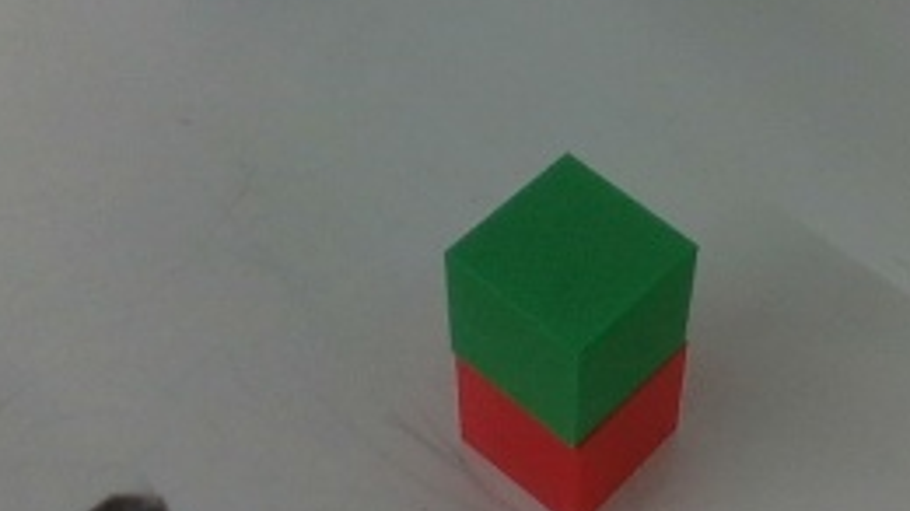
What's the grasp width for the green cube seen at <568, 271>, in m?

Edge to edge, the green cube seen at <568, 271> spans 0.069 metres.

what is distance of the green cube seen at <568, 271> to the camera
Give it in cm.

From the viewpoint of this photo, the green cube seen at <568, 271> is 43.3 centimetres away.

